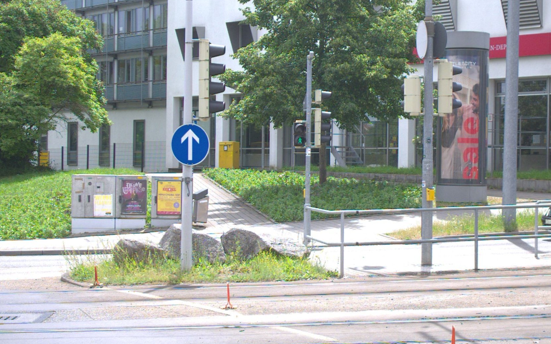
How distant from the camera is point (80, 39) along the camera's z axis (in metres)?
54.3

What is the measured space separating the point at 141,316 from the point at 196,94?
137ft

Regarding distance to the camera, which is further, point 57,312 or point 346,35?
point 346,35

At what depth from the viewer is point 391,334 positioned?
425 inches

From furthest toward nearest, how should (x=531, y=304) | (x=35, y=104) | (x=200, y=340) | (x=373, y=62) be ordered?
(x=35, y=104) > (x=373, y=62) > (x=531, y=304) > (x=200, y=340)

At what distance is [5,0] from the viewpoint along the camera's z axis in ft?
172

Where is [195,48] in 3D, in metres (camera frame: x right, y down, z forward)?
(-3.82, -5.83, 54.22)

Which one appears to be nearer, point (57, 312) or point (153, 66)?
point (57, 312)

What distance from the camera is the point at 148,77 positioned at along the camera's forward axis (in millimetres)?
69923

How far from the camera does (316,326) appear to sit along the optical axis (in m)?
11.4

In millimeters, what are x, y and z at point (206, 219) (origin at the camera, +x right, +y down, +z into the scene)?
(-1764, 1206, 29098)

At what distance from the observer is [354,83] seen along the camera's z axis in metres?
32.9

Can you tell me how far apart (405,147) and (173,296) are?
3251 centimetres

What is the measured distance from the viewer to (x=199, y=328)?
11.4 meters

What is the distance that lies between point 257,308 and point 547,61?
1120 inches

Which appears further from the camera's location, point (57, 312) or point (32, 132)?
point (32, 132)

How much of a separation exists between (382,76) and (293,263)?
15877mm

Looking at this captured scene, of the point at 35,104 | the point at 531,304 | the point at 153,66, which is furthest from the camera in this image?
the point at 153,66

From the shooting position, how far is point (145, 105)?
2747 inches

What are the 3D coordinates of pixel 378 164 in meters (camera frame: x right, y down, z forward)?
(4.14, -0.29, 45.67)

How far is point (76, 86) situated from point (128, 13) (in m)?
23.1

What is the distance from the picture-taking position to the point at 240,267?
17012 millimetres

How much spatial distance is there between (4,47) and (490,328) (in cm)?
4201
